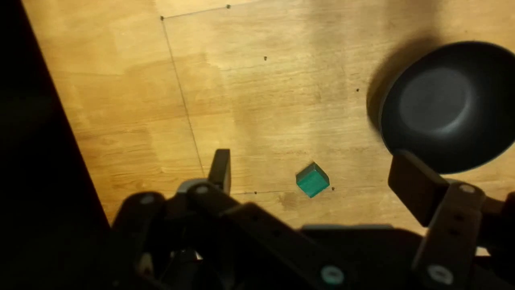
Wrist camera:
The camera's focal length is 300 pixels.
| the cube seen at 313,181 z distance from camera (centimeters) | 54.5 |
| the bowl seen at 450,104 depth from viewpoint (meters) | 0.457 |
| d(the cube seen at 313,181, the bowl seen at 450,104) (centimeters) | 25.0 |
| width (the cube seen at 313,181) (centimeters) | 5.5 |
